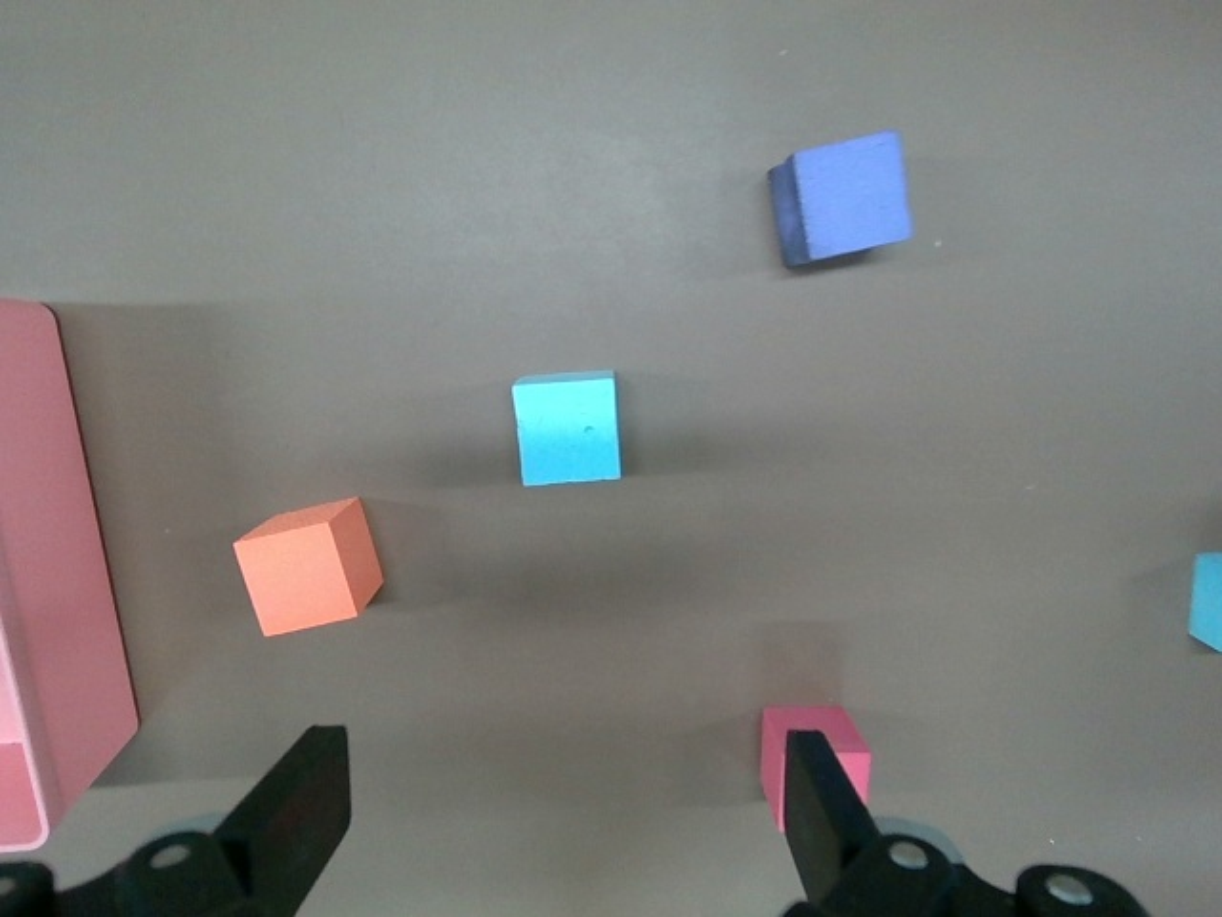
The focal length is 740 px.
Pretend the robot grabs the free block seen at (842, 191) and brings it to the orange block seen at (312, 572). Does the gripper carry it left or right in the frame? left
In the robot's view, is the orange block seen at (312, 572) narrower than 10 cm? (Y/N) Y
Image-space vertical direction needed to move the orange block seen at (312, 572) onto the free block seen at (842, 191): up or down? up
